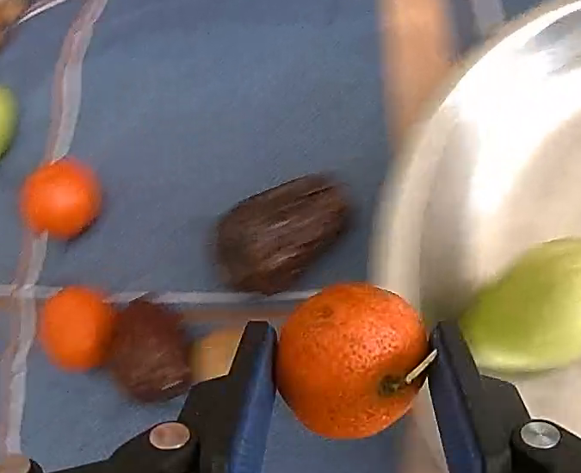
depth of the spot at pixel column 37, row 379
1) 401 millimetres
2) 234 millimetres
2
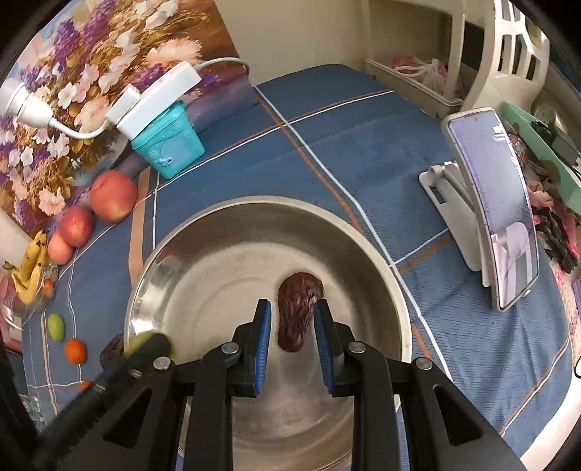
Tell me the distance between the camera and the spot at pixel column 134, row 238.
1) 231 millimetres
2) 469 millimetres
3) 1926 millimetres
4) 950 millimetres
1
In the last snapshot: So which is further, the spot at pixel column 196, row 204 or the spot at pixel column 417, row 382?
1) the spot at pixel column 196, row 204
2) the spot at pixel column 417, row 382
1
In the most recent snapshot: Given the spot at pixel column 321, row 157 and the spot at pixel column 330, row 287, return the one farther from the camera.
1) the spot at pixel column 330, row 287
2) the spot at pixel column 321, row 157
2
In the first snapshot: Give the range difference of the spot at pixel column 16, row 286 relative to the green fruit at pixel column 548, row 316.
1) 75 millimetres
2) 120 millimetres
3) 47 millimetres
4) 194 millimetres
2
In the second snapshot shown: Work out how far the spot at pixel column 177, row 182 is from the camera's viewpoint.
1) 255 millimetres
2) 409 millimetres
1
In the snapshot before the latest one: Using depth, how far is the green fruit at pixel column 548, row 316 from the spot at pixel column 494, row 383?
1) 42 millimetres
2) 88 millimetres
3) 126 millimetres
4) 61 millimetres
4
